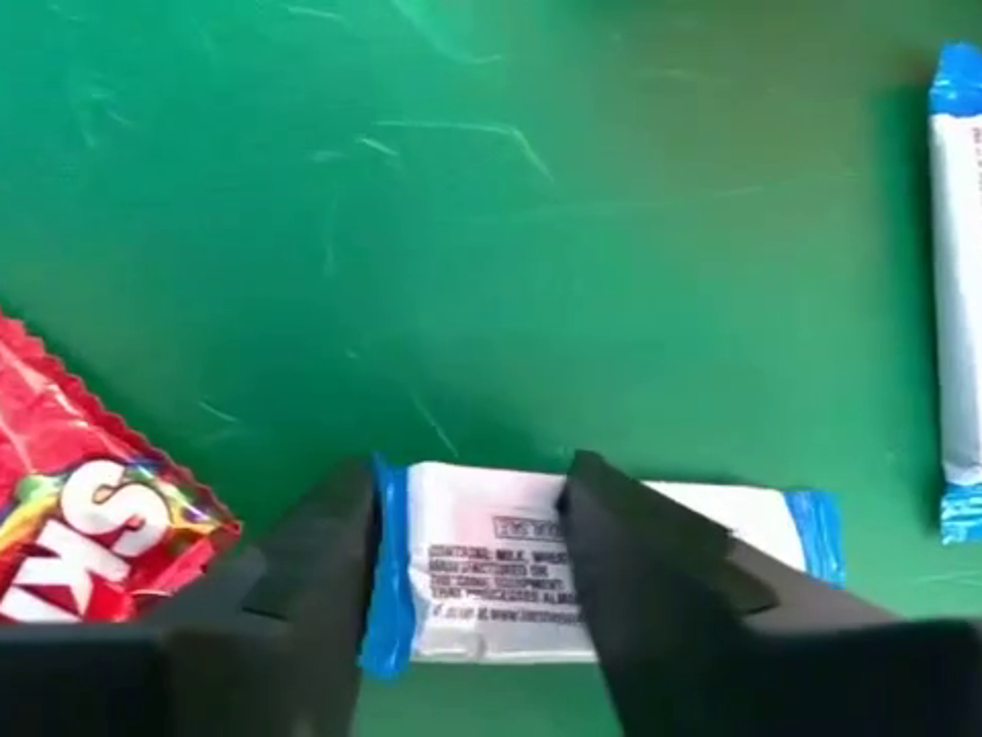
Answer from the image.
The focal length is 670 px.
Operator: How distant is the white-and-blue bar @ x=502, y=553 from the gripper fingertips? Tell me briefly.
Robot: About 0.6 inches from the white-and-blue bar @ x=502, y=553.
